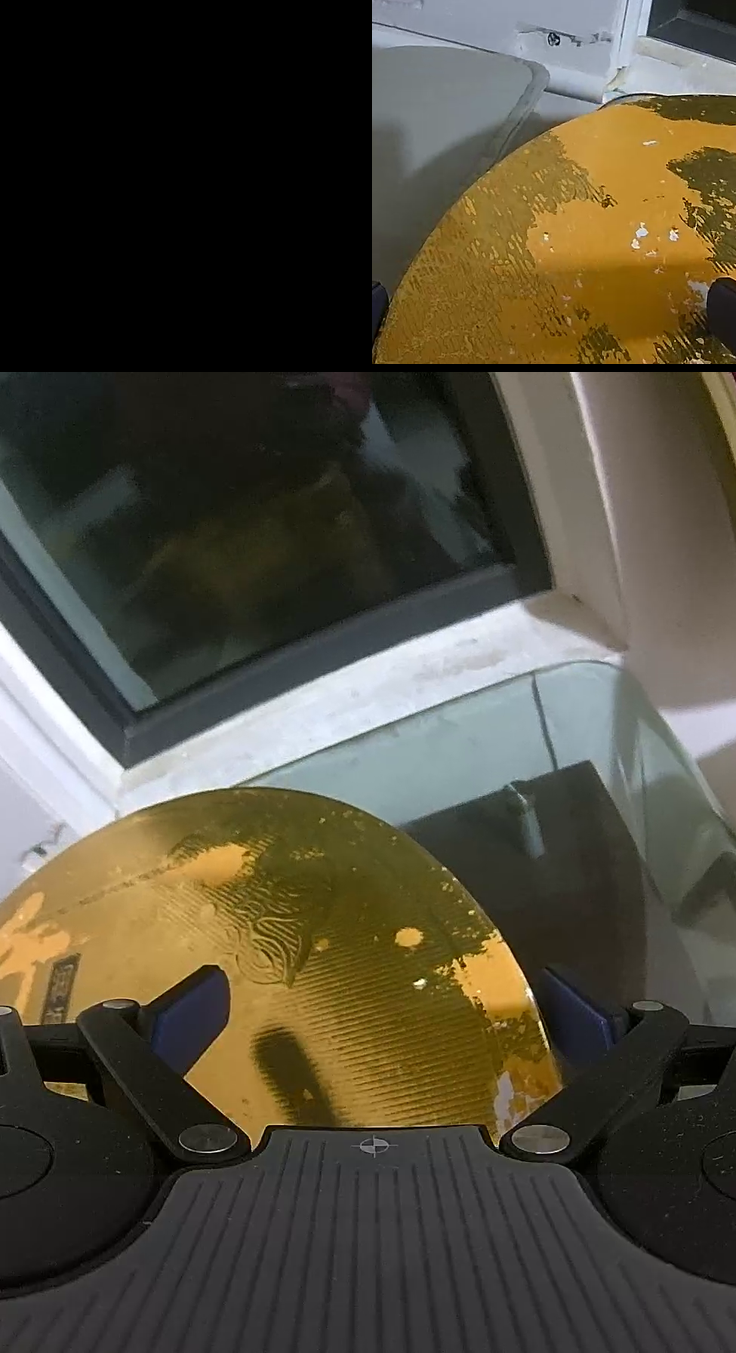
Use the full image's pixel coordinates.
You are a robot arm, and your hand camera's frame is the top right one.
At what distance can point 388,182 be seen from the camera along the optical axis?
327 millimetres

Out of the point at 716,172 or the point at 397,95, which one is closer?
the point at 716,172

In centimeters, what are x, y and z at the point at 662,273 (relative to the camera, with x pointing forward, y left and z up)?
(15.8, -3.5, -3.0)

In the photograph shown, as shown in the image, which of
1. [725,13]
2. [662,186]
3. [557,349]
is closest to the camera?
[557,349]

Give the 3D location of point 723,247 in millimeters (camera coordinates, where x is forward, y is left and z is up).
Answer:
(169, -60, -24)

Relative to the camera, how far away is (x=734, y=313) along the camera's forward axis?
121 mm

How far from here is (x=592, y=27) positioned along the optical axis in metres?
0.452

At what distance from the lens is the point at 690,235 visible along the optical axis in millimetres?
170

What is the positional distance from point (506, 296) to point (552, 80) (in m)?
0.364

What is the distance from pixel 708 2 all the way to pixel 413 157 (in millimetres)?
367

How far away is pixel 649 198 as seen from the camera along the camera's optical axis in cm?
18.0

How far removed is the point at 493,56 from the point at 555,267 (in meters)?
0.326

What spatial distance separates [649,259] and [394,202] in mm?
207

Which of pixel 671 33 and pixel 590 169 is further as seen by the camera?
pixel 671 33

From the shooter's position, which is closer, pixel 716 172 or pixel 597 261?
pixel 597 261

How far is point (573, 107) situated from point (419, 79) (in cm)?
14.9

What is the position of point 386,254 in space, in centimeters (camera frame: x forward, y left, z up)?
(28.9, 10.2, -4.5)

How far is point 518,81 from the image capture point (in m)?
0.419

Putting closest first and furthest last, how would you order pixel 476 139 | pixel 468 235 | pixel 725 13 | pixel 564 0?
pixel 468 235 → pixel 476 139 → pixel 564 0 → pixel 725 13

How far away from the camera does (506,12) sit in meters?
0.474

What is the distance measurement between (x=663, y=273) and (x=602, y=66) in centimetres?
34.4

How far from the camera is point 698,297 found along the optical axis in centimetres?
15.4

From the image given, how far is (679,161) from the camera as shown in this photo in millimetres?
195
